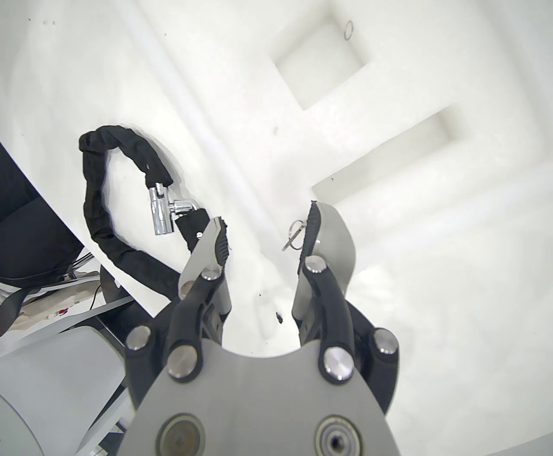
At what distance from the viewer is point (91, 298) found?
83.2 centimetres

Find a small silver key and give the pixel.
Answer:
(295, 233)

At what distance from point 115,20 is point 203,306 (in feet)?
0.965

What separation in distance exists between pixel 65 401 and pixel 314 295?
0.456m

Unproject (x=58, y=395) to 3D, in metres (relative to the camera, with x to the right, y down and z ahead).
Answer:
(-0.315, 0.265, 0.278)

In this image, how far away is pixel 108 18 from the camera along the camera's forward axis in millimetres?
193

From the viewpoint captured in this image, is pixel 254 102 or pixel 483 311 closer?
pixel 254 102

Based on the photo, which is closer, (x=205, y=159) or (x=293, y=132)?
(x=293, y=132)

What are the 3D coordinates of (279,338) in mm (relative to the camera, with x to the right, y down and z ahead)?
(15, 149, 258)

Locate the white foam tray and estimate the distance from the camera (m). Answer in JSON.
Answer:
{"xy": [388, 85], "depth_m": 0.122}

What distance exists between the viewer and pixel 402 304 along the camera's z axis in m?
0.193

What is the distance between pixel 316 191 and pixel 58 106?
35.2 cm

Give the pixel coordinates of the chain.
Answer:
(99, 208)

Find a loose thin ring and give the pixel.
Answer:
(348, 28)

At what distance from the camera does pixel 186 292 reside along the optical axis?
0.087 metres

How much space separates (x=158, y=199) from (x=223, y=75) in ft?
0.427

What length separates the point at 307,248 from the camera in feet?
0.317

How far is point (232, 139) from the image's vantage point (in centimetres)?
15.8

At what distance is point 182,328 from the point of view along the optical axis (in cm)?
6.6

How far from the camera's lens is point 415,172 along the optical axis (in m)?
0.131

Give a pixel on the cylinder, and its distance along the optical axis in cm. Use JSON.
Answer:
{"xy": [160, 212], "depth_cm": 20.8}

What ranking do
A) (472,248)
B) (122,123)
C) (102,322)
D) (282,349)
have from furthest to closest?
(102,322) > (282,349) > (122,123) > (472,248)
